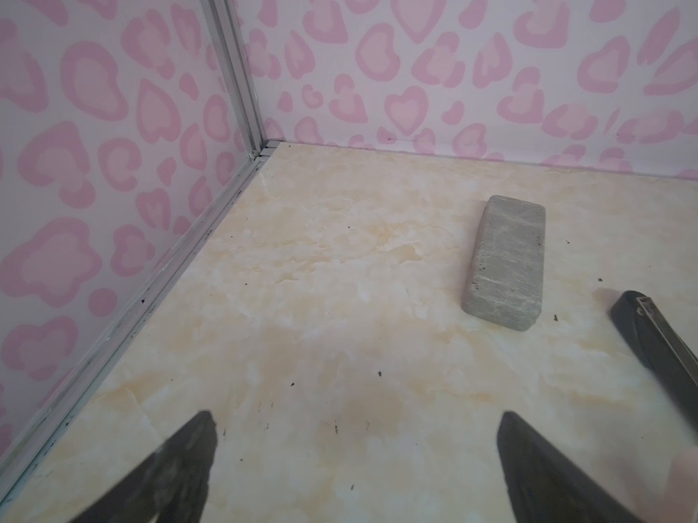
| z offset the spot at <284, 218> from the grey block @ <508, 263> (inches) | 5 |
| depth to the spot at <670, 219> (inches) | 15 |
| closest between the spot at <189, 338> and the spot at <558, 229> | spot at <189, 338> |
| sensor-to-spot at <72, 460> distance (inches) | 10 |
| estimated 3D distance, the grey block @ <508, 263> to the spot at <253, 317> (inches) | 11 |
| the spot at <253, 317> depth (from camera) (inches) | 13 |
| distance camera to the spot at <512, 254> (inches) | 12 |
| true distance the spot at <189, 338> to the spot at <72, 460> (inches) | 5 |
